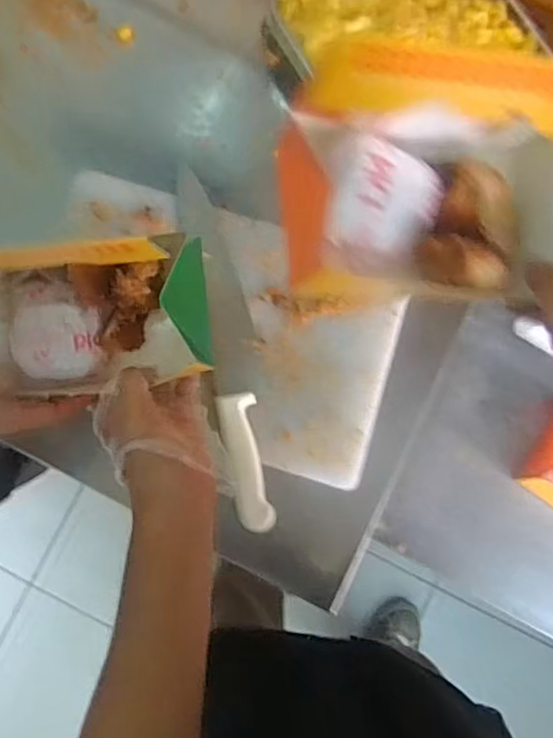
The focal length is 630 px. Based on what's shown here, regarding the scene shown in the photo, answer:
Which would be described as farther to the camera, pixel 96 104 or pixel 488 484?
pixel 488 484

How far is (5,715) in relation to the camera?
132.7 cm

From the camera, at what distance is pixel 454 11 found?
2.006ft

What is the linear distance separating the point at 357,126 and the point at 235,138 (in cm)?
28.6

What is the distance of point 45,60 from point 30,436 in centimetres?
40.1

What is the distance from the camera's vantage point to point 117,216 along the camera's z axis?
0.615 meters

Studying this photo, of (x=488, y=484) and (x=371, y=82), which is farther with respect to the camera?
(x=488, y=484)

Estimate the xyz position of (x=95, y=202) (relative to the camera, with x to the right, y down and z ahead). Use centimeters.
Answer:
(-18.5, -16.9, 61.9)

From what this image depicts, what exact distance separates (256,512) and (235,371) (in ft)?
0.443

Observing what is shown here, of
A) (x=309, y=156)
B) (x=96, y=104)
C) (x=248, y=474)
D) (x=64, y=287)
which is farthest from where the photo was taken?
(x=96, y=104)

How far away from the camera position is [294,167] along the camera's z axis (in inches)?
15.89

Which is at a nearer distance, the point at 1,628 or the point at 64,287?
the point at 64,287

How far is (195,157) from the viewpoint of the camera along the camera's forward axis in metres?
0.632

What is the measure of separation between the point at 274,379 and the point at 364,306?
4.48 inches

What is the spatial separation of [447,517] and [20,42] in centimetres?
67.4

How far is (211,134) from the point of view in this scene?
0.642 meters

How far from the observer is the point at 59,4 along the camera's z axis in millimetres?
634

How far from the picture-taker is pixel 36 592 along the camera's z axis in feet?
4.375

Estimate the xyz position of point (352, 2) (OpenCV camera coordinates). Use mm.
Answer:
(71, -355, 607)

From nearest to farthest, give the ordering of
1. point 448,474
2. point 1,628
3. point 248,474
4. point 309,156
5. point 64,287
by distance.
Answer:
point 309,156, point 64,287, point 248,474, point 448,474, point 1,628

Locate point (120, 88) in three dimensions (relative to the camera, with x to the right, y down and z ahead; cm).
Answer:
(-16.6, -29.7, 64.5)

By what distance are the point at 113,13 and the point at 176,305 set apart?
37.2 centimetres

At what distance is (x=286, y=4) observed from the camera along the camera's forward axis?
60.5cm
